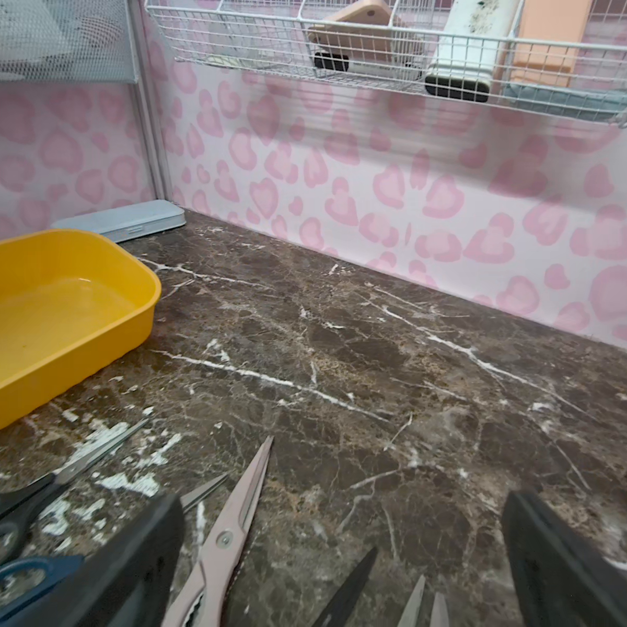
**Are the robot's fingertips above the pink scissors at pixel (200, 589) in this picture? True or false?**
True

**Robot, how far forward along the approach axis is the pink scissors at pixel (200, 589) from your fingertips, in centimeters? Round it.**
7 cm

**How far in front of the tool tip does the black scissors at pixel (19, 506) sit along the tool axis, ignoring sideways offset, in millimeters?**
105 mm

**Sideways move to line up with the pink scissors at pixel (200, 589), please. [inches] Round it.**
Left: 4 in

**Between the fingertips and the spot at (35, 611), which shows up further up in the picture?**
The fingertips

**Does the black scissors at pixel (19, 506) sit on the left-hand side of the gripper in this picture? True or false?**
True

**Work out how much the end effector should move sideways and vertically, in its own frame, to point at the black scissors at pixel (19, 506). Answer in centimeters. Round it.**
Left: 23 cm, then down: 14 cm

